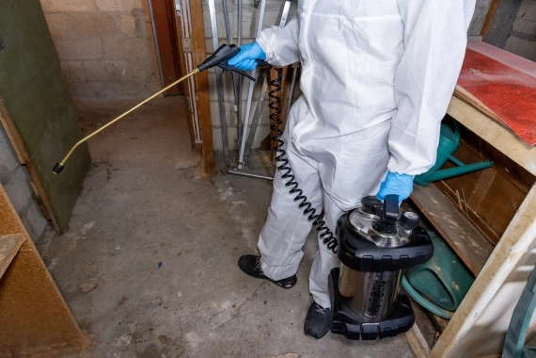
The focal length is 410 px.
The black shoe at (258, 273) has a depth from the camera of 175 cm.
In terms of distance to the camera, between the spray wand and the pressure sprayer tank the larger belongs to the spray wand.
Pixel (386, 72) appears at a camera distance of 114 cm.
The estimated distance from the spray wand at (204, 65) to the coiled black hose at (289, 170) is 45 cm.
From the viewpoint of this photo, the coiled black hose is 144 cm away.
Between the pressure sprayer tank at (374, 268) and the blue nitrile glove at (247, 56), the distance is 83 cm.
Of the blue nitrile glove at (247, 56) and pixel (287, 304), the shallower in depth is the blue nitrile glove at (247, 56).
